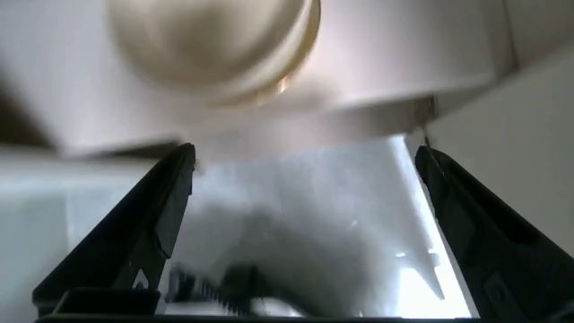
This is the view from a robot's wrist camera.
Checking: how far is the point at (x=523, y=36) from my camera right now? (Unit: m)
Around 0.193 meters.
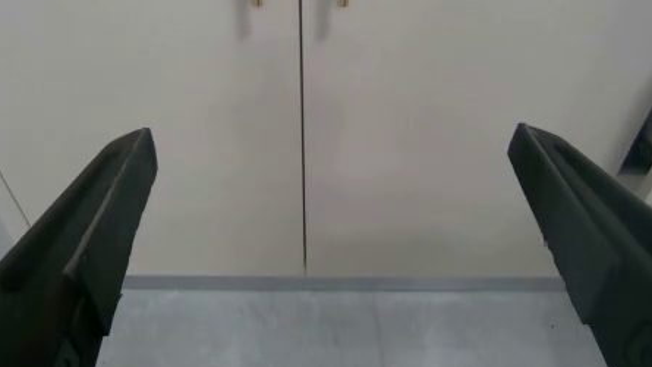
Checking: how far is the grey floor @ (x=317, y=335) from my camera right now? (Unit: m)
Around 0.805 meters.
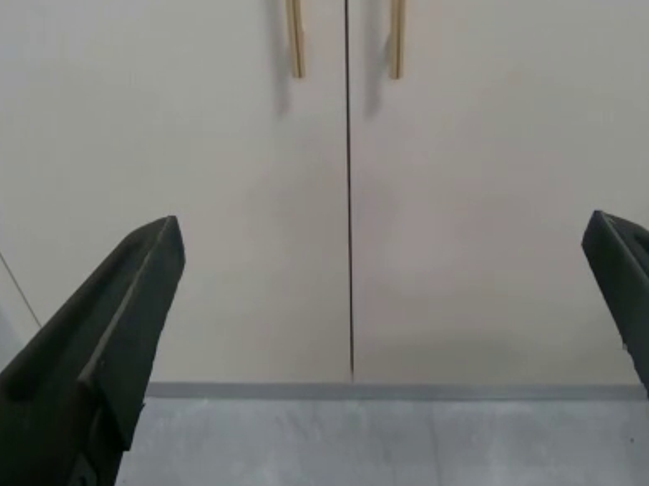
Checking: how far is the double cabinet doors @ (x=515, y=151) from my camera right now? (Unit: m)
Around 0.501 meters.
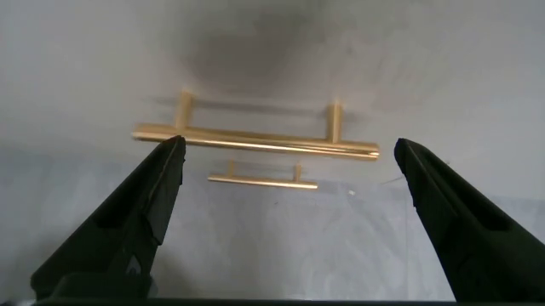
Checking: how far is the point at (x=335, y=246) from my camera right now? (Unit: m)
Around 0.572 meters.
